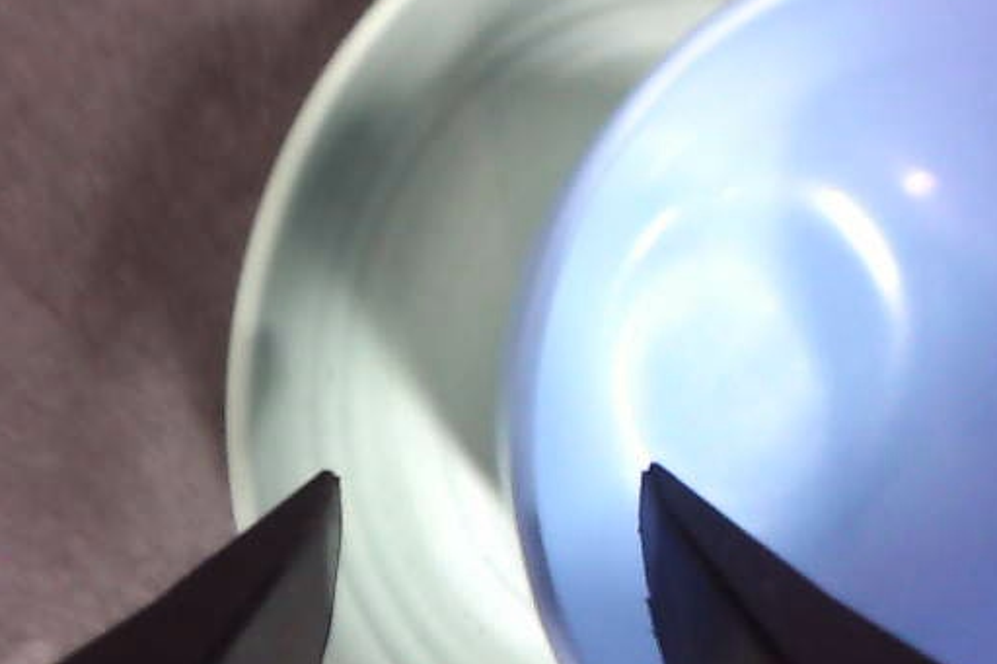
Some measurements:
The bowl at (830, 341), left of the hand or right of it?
right

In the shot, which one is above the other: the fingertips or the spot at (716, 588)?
the fingertips

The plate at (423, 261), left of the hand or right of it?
left

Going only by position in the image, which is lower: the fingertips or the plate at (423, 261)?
the fingertips

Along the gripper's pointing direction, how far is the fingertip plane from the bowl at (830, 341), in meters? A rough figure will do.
~0.06 meters

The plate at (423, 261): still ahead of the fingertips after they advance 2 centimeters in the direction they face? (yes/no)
yes

